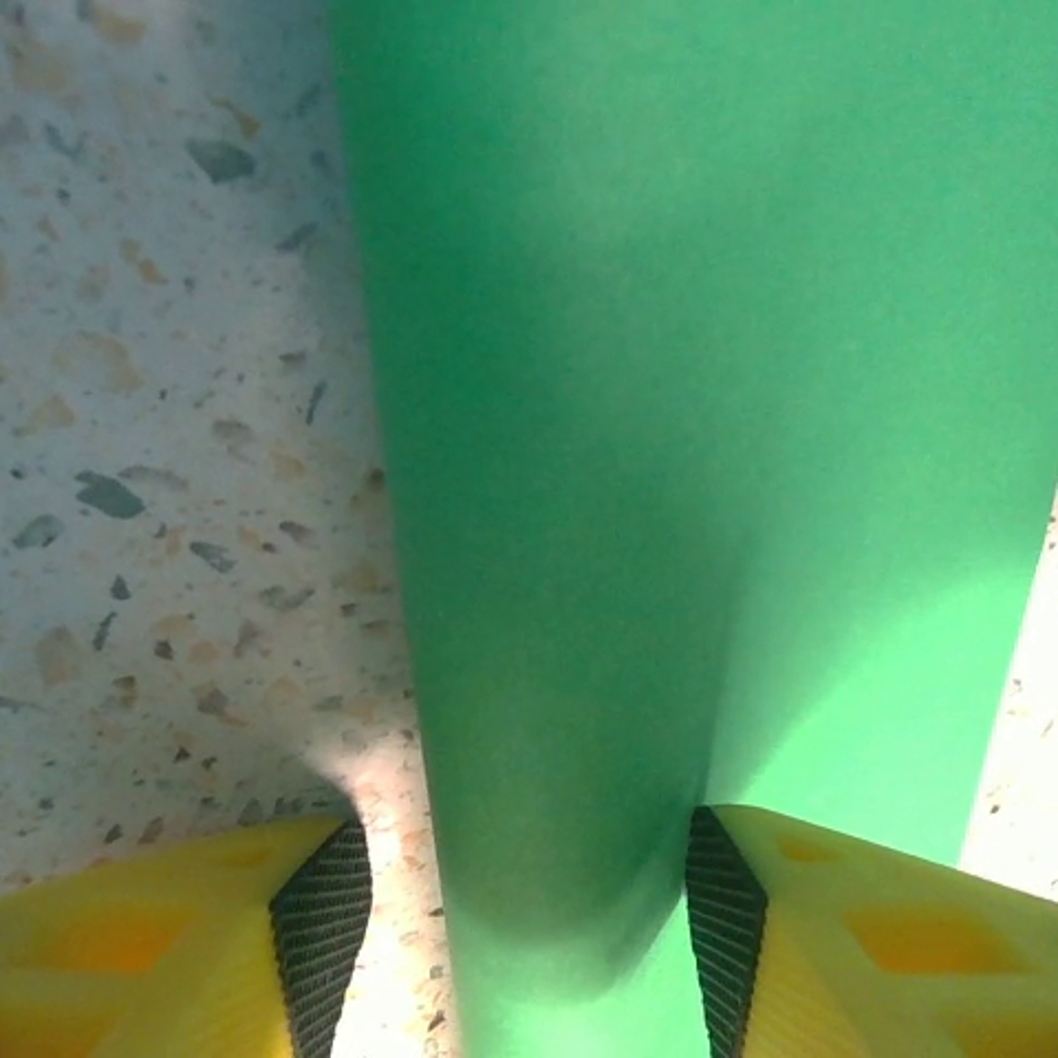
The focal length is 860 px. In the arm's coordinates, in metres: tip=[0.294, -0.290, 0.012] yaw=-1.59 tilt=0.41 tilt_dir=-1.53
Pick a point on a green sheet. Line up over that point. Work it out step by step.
Green sheet: pixel (739, 276)
Where the gripper would land: (518, 843)
Gap right in the image ≈ 0.022 m
Gap up in the image ≈ 0.058 m
Image right, in the arm's axes = (cos(yaw), sin(yaw)) = (cos(-1.59), sin(-1.59)) = (-0.019, -1.000)
Image up, in the arm's axes = (-sin(yaw), cos(yaw)) = (1.000, -0.019)
Move = gap right × image right + gap up × image up = 0.022 × (-0.019, -1.000) + 0.058 × (1.000, -0.019) = (0.058, -0.023) m
New position = tip + move = (0.294, -0.290) + (0.058, -0.023) = (0.352, -0.313) m
Length of the move = √(0.058² + (-0.023)²) = 0.062 m
Lined up before moving (within 0.02 m)? 0.062 ≥ 0.02, so no
